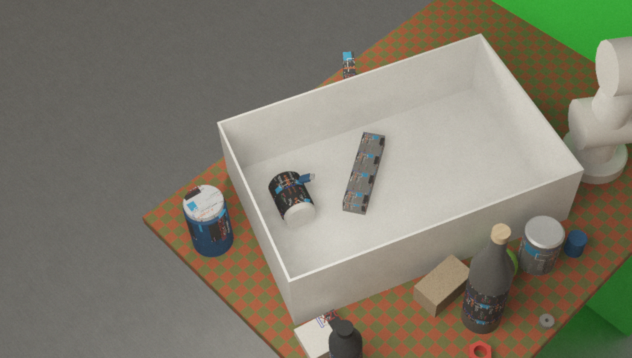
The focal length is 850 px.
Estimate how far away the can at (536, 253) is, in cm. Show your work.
True size ≈ 12.2 cm
Endpoints: (530, 274), (549, 217)
Apparent size = sqrt((549 - 530)^2 + (274 - 217)^2) = 60 px
Distance from the camera = focal length * true size / apparent size = 850 * 12.2 / 60 = 172.8 cm
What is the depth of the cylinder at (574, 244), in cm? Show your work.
True size ≈ 5.7 cm
Endpoints: (570, 257), (580, 230)
Apparent size = sqrt((580 - 570)^2 + (257 - 230)^2) = 29 px
Distance from the camera = focal length * true size / apparent size = 850 * 5.7 / 29 = 167.1 cm
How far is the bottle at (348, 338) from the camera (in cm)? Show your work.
True size ≈ 5.6 cm
Endpoints: (329, 338), (361, 338)
Apparent size = 361 - 329 = 32 px
Distance from the camera = focal length * true size / apparent size = 850 * 5.6 / 32 = 148.8 cm
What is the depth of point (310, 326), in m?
1.603
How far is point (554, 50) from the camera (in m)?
2.028
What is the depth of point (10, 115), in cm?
322.0
